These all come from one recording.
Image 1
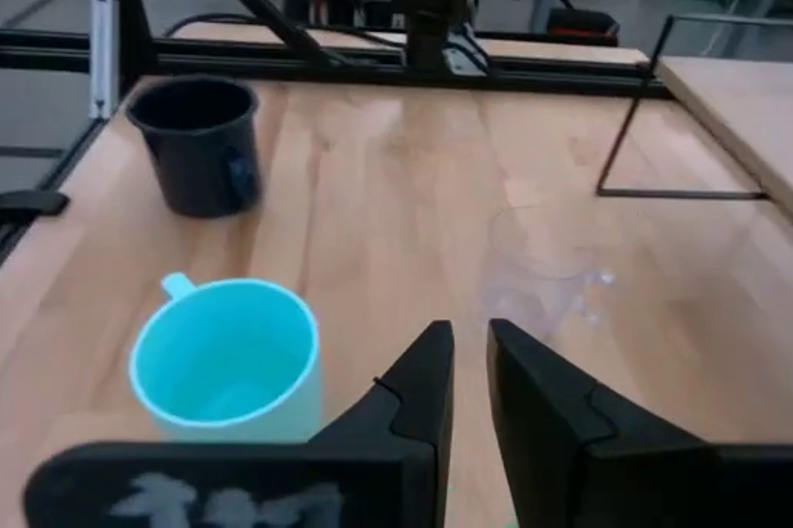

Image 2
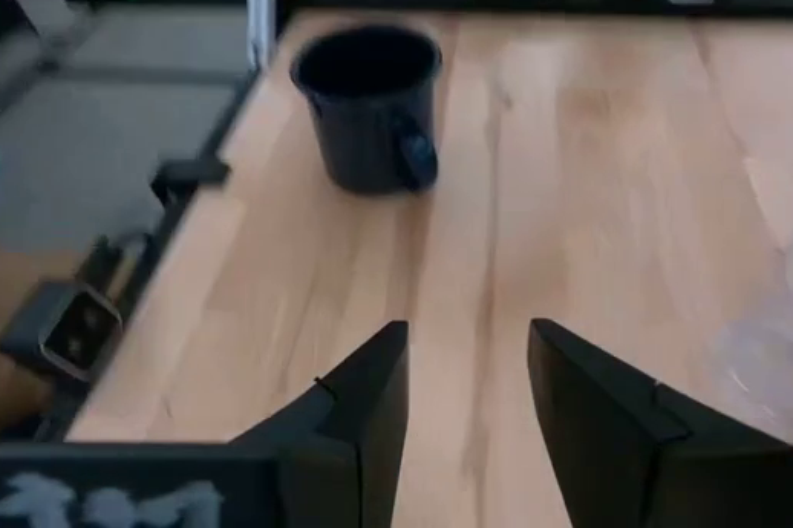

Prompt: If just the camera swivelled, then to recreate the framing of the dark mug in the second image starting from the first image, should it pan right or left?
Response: left

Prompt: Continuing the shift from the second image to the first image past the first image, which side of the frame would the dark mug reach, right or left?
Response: left

